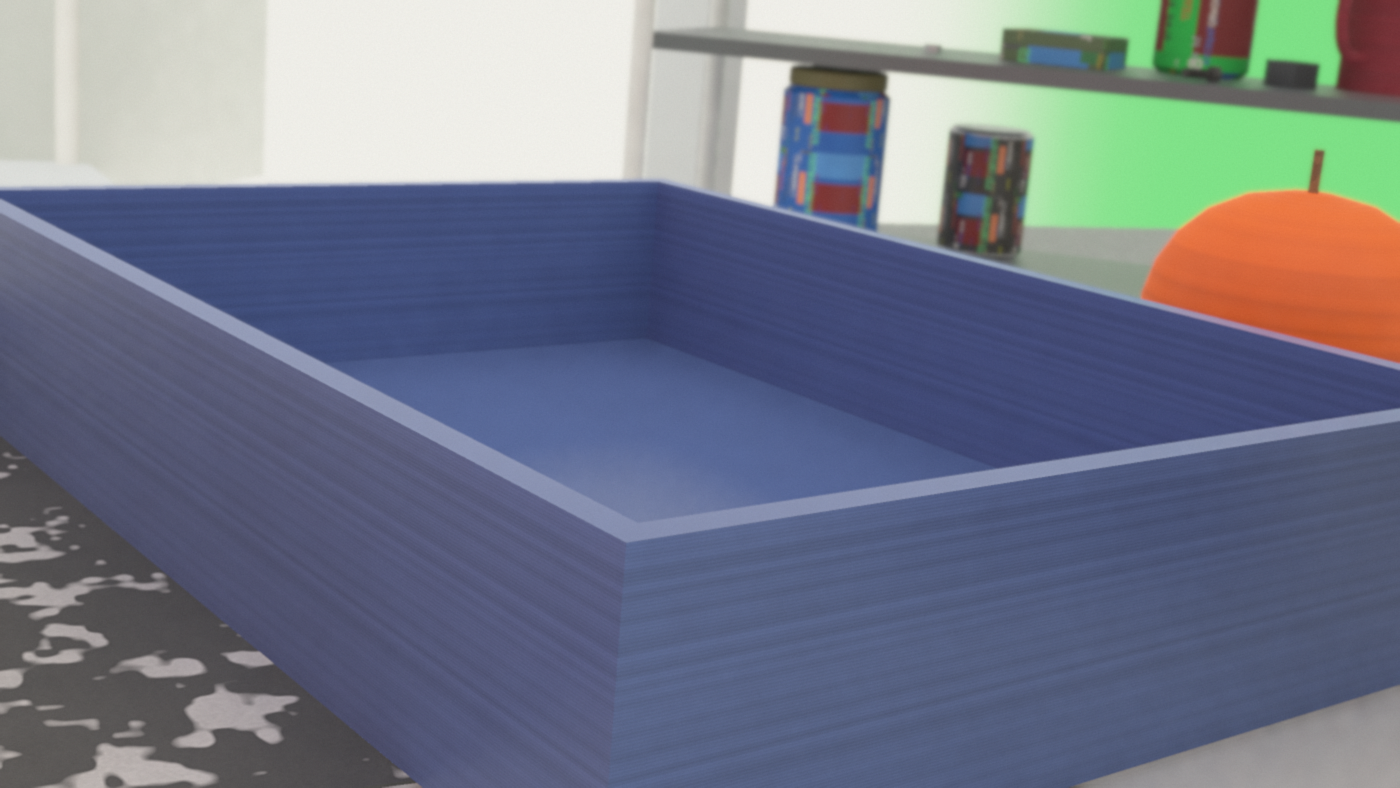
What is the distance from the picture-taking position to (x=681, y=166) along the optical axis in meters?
1.975

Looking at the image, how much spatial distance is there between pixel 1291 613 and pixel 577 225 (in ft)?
0.839

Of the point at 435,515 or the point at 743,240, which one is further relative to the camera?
the point at 743,240

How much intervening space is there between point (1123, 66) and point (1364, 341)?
3.784 ft

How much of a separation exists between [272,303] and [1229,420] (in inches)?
8.89

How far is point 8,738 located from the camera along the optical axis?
0.247 meters

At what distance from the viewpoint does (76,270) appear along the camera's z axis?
336 millimetres

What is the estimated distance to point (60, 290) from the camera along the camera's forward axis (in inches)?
13.55

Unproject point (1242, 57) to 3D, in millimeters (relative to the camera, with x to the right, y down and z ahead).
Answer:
(437, -271, 1470)

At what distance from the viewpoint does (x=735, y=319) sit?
48.1 cm

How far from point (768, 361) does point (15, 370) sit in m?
0.186

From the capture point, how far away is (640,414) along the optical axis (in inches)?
16.96

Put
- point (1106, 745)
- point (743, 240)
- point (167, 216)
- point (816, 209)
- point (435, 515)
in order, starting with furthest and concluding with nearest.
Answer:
point (816, 209) → point (743, 240) → point (167, 216) → point (1106, 745) → point (435, 515)

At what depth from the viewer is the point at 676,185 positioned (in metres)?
0.498

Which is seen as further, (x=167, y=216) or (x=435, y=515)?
(x=167, y=216)

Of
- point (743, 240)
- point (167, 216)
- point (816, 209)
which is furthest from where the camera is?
point (816, 209)

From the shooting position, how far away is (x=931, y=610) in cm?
23.2

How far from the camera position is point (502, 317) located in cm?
48.4

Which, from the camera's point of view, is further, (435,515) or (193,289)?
(193,289)

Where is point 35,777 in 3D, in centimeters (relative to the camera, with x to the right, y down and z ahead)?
(-8.6, 5.0, 23.6)

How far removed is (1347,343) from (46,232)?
274 mm

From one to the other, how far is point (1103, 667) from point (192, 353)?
0.150m

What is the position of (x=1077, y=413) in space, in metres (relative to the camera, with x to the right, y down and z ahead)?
(0.081, 0.004, 0.389)
